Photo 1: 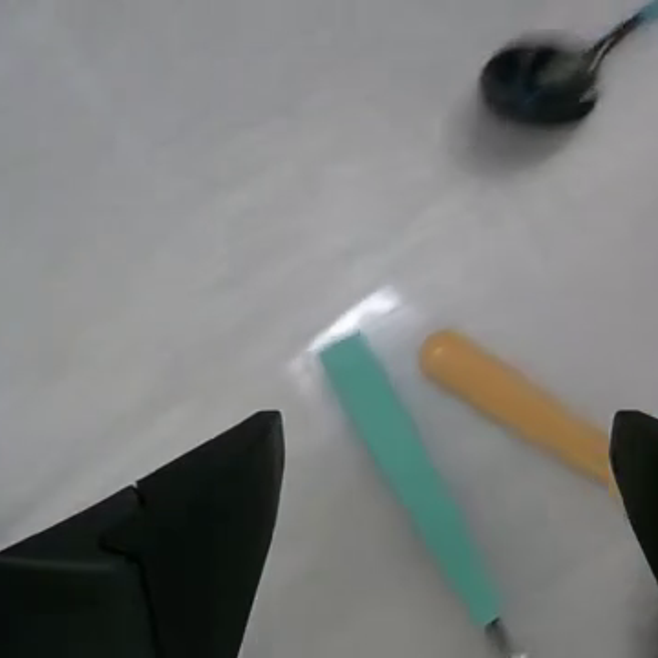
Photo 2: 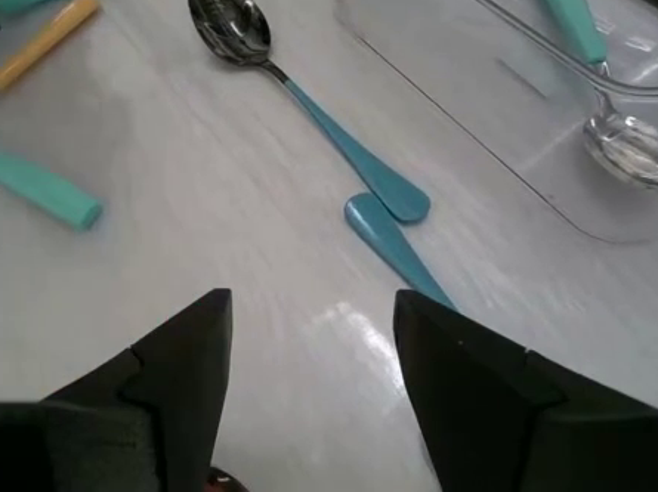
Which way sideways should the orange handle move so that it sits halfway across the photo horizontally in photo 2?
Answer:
right
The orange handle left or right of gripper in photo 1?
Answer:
right
